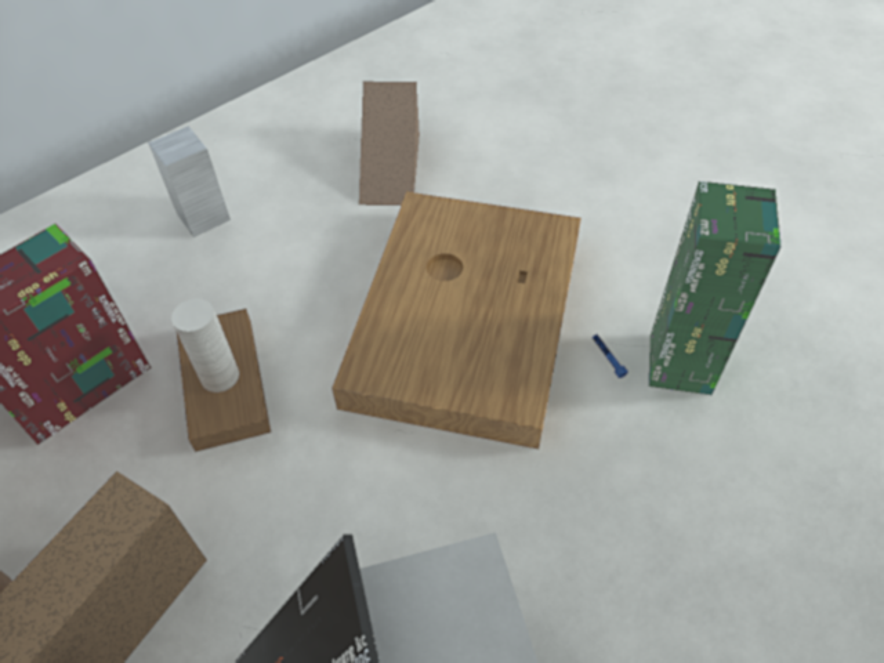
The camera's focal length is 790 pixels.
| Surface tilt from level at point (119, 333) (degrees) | 90 |
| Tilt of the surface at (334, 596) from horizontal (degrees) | 59 |
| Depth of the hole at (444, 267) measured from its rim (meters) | 0.006 |
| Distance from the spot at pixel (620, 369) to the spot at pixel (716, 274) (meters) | 0.107 |
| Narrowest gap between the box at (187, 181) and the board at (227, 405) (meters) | 0.090 |
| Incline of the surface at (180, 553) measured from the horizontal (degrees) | 90 |
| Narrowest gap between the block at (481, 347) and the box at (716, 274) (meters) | 0.057 |
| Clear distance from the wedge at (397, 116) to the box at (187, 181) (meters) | 0.095 |
